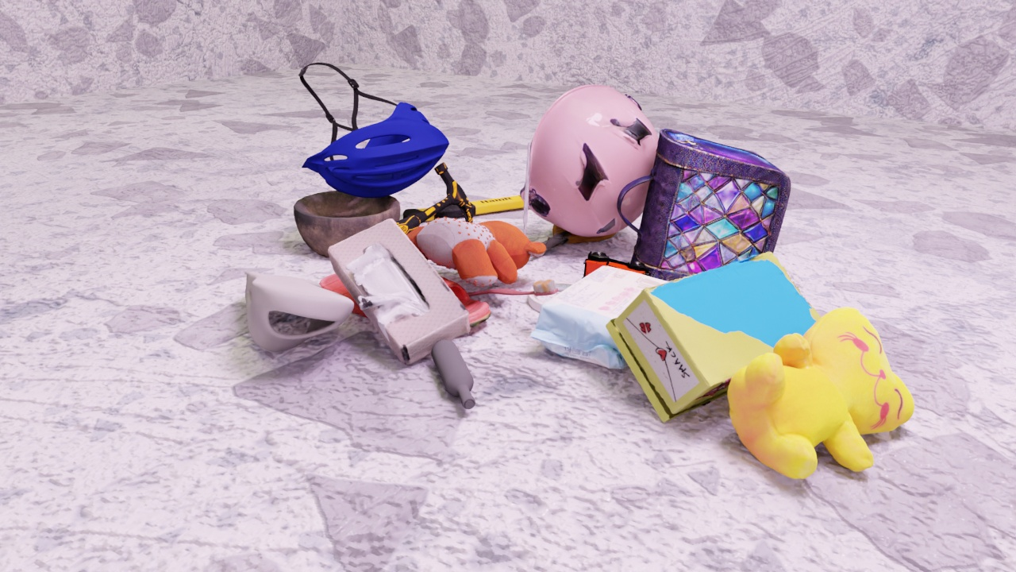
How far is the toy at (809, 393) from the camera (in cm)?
69.0
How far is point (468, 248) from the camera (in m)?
0.94
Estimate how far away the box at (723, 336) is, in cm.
77.2
